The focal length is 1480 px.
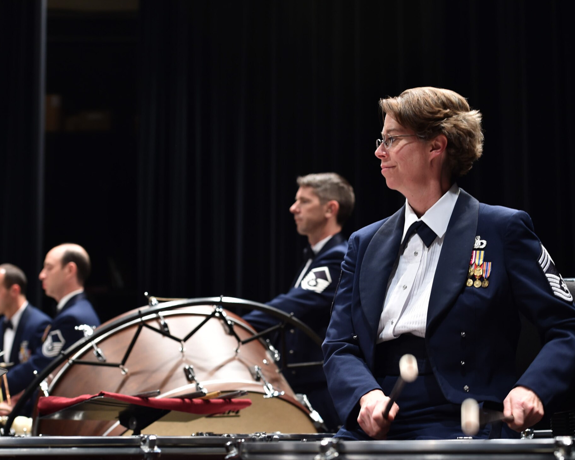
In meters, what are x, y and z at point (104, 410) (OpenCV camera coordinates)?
(-0.46, 0.46, 3.76)

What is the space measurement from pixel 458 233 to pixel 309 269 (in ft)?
11.6

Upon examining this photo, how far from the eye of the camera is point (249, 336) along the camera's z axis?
513 cm

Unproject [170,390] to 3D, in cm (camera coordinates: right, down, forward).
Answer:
(-35, 48, 444)

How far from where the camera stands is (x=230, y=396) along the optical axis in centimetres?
387

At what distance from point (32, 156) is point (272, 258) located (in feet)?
6.58

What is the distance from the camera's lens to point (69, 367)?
4.76 meters

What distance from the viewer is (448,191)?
3.35 meters

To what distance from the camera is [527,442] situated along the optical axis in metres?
2.01

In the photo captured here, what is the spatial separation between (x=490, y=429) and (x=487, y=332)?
225 mm

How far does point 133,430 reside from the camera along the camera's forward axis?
3694 millimetres

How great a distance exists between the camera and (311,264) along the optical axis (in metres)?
6.75

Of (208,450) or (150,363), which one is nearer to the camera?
(208,450)

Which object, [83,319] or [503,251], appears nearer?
[503,251]

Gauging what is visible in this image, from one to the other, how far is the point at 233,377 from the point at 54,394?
57 cm

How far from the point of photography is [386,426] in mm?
2757

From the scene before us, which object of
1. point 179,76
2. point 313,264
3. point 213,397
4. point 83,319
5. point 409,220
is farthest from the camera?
point 179,76

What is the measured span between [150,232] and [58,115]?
1928 mm

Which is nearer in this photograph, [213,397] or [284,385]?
[213,397]

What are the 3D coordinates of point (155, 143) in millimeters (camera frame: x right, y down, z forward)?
(-862, -565, 9674)

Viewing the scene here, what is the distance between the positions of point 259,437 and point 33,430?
176 centimetres

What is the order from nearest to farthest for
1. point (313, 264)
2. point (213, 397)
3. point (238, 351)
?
point (213, 397) → point (238, 351) → point (313, 264)

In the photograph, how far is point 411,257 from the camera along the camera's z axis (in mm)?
3281
